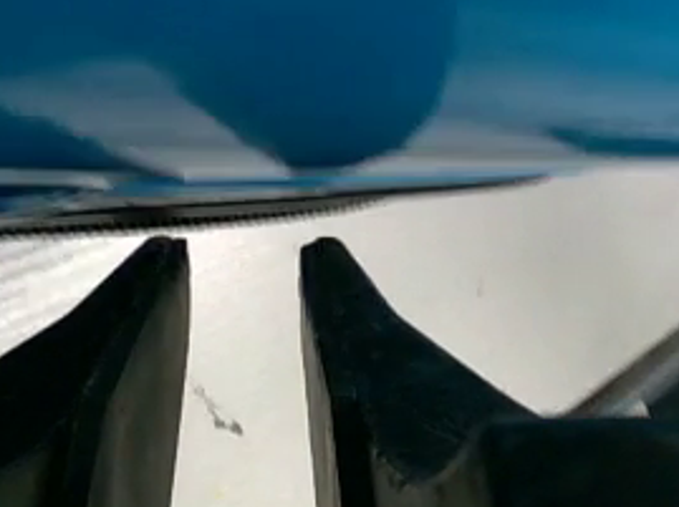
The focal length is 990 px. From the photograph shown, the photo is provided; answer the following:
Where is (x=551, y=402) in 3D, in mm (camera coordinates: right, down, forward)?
(81, 56, 394)

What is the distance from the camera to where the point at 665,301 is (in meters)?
0.44

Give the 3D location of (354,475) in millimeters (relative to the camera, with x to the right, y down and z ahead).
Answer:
(1, 17, 77)

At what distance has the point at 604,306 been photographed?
1.349 ft

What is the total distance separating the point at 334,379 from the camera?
0.312 feet

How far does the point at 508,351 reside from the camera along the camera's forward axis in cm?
37.4

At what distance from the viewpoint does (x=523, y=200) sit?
0.37 metres

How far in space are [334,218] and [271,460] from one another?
0.249 ft

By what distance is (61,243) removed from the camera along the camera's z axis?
9.90 inches

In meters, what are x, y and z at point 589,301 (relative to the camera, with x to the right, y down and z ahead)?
(0.099, 0.018, 0.404)

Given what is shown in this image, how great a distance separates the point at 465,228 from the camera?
0.35m

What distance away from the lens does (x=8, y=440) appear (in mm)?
77

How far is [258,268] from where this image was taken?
294mm

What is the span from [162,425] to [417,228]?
21.1 cm

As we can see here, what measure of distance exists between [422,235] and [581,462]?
11.93 inches
